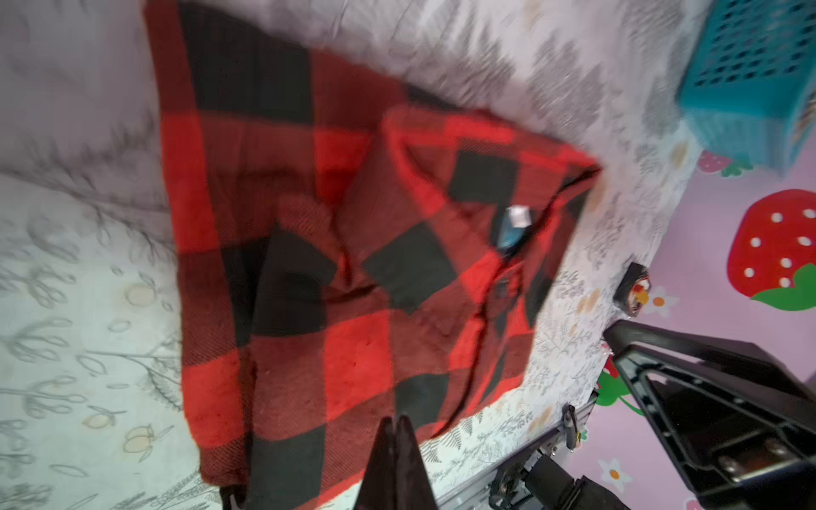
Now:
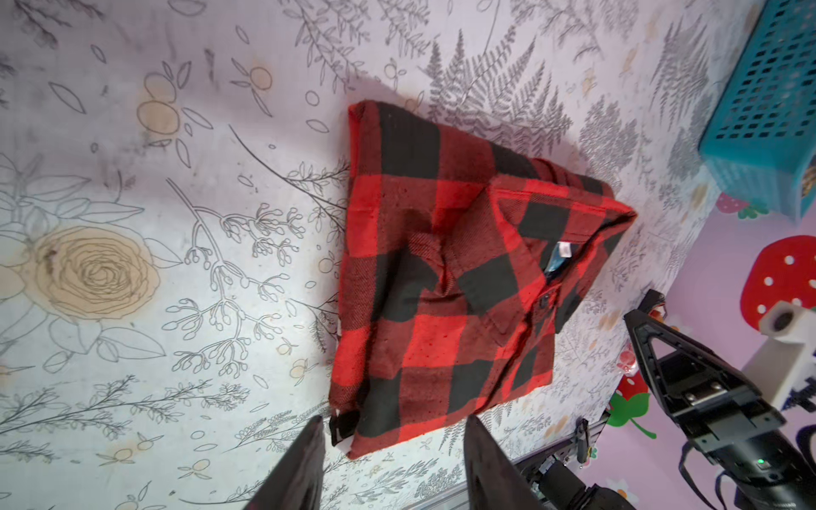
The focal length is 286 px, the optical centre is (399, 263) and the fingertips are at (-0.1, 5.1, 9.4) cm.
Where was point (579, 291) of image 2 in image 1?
[547, 272]
